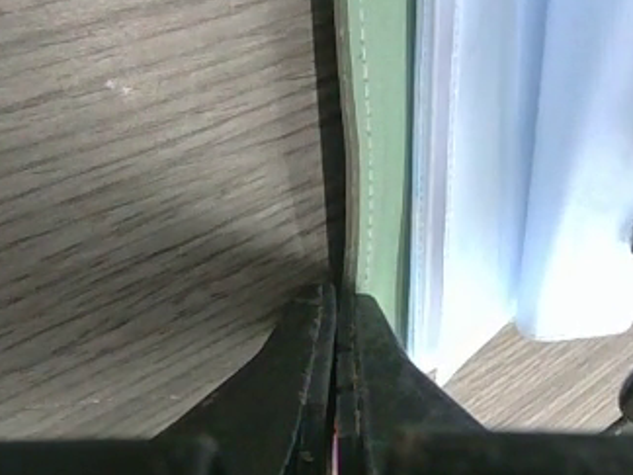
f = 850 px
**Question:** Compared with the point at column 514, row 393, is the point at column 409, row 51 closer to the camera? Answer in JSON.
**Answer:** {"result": true}

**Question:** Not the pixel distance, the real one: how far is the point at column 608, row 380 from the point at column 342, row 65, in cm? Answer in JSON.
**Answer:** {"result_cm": 16.2}

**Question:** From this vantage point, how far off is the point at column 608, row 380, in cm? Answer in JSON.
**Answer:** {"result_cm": 24.9}

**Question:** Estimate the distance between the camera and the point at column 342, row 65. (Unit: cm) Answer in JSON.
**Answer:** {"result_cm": 12.7}

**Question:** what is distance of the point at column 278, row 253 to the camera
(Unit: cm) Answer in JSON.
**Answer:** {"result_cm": 14.2}

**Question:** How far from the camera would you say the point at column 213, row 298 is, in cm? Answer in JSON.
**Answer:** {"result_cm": 13.7}

